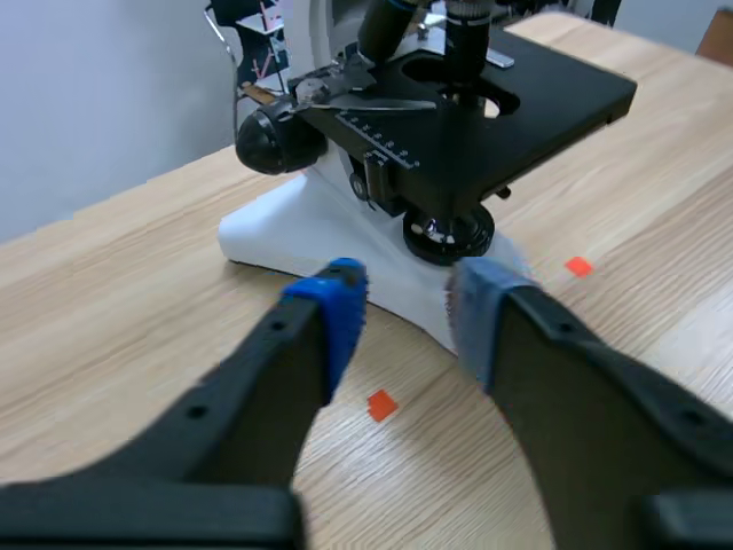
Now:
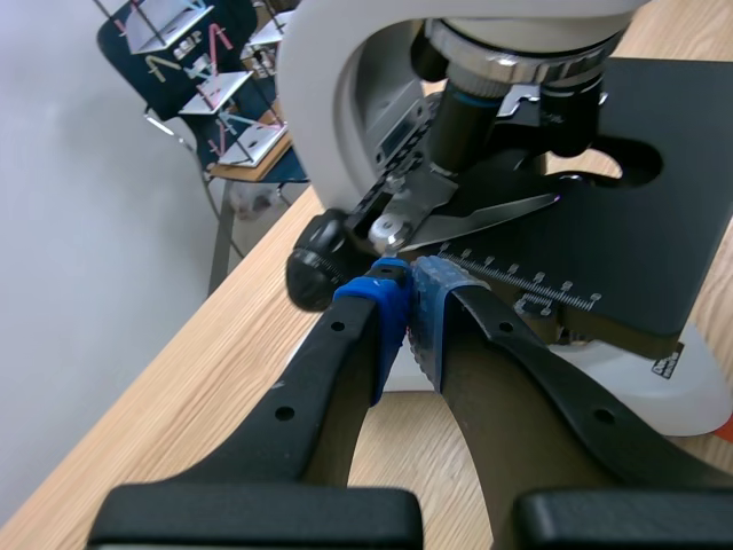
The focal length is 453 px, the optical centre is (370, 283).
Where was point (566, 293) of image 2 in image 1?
[400, 157]
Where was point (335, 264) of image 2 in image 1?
[278, 132]
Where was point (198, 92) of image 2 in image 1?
[260, 12]
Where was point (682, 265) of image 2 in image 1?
[480, 164]
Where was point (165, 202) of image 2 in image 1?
[192, 101]
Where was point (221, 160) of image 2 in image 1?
[257, 83]
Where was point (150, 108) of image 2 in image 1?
[211, 8]
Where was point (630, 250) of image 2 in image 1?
[456, 148]
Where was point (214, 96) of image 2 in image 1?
[272, 21]
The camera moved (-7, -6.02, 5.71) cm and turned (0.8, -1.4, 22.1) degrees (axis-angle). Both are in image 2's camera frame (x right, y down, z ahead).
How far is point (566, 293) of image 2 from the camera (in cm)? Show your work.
Same point in image 1: (400, 157)
Lens distortion: small
Corrected for the turn = (400, 157) rotated by (-0.8, 1.4, -22.1) degrees = (362, 159)
Parallax in x = 362 − 566 = -204 px
Pixels from centre = 362 − 370 = -8 px
Depth = (focal length × move right − pixels from centre × move ahead) / parallax = (453 × (-7) − (-8) × 5.71) / (-204) = (-3171 − (-45.68)) / (-204) = -3125.32 / (-204) = 15.3 cm
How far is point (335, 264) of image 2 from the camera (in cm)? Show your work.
Same point in image 1: (278, 132)
Lens distortion: small
Corrected for the turn = (278, 132) rotated by (-0.8, 1.4, -22.1) degrees = (241, 183)
Parallax in x = 241 − 335 = -94 px
Pixels from centre = 241 − 370 = -129 px
Depth = (focal length × move right − pixels from centre × move ahead) / parallax = (453 × (-7) − (-129) × 5.71) / (-94) = (-3171 − (-736.59)) / (-94) = -2434.41 / (-94) = 25.9 cm
